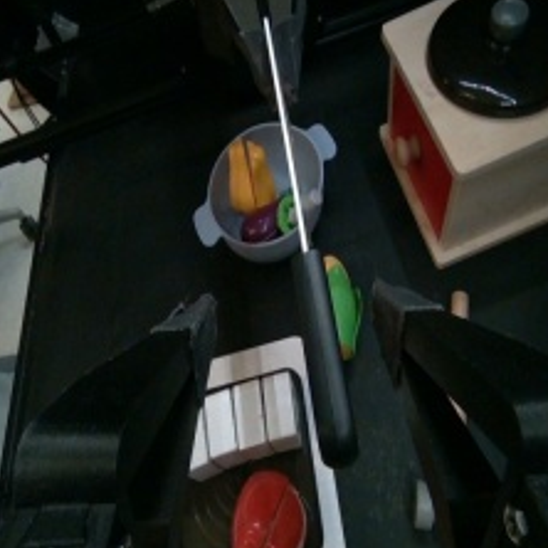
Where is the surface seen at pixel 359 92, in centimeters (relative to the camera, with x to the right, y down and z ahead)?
(10.8, -17.3, 48.7)

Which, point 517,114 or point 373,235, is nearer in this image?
point 517,114

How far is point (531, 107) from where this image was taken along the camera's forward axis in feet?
0.94

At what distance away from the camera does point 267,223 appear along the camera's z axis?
39.5 centimetres

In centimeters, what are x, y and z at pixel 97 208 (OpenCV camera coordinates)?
(-23.1, -6.4, 50.4)

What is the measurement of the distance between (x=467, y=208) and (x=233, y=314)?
234 mm

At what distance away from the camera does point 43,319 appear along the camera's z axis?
0.45m

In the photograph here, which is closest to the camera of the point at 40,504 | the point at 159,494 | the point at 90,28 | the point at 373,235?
the point at 40,504

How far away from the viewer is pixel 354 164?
0.45 meters

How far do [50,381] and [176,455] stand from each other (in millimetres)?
377

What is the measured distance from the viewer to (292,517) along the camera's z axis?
263mm

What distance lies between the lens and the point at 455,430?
0.364ft

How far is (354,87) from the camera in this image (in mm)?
491

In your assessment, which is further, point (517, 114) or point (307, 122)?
point (307, 122)

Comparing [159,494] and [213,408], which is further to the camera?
[213,408]

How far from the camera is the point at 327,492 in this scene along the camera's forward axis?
301 millimetres

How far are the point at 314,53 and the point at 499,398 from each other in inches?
20.29

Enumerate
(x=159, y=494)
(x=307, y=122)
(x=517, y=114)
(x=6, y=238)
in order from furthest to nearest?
(x=6, y=238) → (x=307, y=122) → (x=517, y=114) → (x=159, y=494)

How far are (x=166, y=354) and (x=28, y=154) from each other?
1.952 feet

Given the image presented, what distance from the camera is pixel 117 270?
18.02 inches

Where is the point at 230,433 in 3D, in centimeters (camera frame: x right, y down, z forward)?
(-3.3, 9.0, 29.5)

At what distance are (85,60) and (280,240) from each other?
1.619 feet

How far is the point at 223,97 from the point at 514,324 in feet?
1.33
